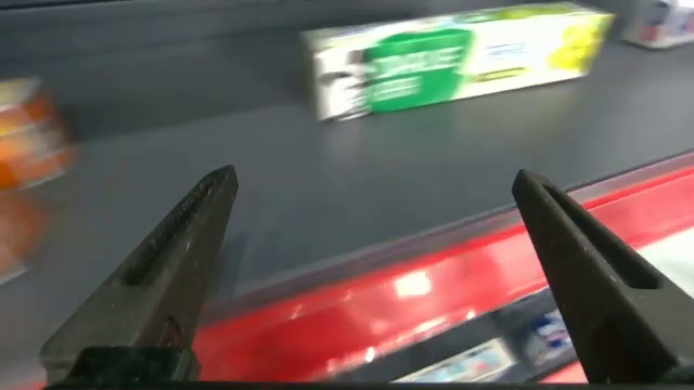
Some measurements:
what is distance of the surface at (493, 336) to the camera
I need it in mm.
506

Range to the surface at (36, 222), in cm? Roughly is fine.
20

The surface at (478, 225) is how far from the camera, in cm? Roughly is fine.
19

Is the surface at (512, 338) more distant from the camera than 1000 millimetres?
Nope.

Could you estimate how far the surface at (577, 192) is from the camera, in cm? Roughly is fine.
20

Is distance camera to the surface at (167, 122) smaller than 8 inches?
Nope.

